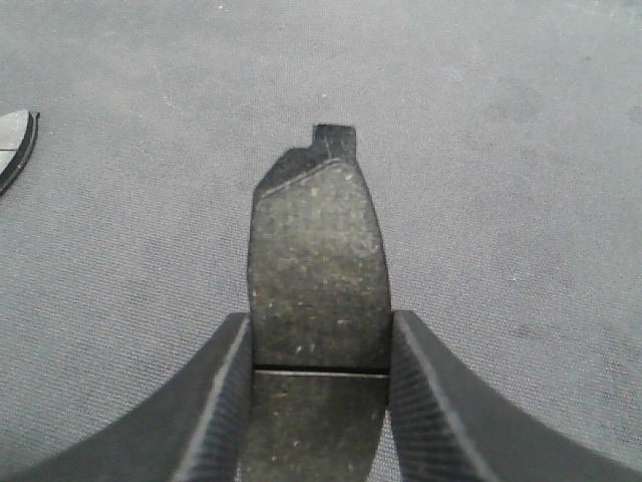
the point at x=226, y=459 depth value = 9.0 cm
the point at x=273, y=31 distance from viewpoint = 51.9 cm
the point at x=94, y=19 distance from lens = 53.6 cm
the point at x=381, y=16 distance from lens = 53.3 cm
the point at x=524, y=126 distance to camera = 43.3 cm
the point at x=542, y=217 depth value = 37.7 cm
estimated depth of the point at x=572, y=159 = 41.0 cm
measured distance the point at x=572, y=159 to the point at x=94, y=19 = 49.4 cm
